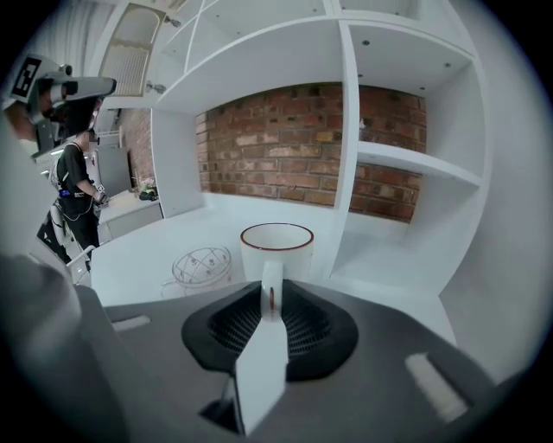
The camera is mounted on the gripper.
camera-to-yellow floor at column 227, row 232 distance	no yellow floor in view
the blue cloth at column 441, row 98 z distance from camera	not found
pixel of the brick wall	column 295, row 138
the spot at column 276, row 290 camera distance	9.8 centimetres
